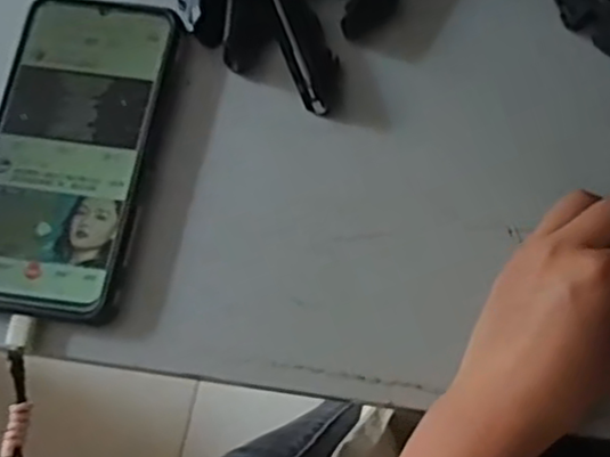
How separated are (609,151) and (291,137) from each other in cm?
16.6

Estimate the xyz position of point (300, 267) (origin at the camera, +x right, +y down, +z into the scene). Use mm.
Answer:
(-1, 20, 382)

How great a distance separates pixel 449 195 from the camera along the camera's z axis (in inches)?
14.89

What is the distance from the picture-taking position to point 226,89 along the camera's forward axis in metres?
0.422

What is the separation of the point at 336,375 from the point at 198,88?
171mm

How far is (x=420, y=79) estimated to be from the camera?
40.1 cm

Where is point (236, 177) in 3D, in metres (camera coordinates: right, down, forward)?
(-0.032, -0.025, 0.400)

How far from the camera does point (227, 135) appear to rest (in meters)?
0.411

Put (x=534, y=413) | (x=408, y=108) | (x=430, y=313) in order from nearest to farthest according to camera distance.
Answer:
1. (x=534, y=413)
2. (x=430, y=313)
3. (x=408, y=108)

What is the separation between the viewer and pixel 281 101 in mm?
412

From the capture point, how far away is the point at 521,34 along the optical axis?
0.397 meters

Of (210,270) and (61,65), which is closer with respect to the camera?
(210,270)

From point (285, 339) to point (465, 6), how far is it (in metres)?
0.206

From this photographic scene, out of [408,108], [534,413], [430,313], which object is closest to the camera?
[534,413]

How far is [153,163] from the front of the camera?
408mm

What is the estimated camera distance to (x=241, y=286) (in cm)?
38.5

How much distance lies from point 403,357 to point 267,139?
135 millimetres

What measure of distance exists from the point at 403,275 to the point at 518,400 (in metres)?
0.101

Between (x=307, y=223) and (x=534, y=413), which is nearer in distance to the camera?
(x=534, y=413)

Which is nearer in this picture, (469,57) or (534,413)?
(534,413)

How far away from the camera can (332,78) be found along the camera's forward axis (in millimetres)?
408

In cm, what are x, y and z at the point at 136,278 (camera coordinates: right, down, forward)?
(-8.0, 2.6, 39.4)

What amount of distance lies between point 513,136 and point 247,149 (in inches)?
5.43
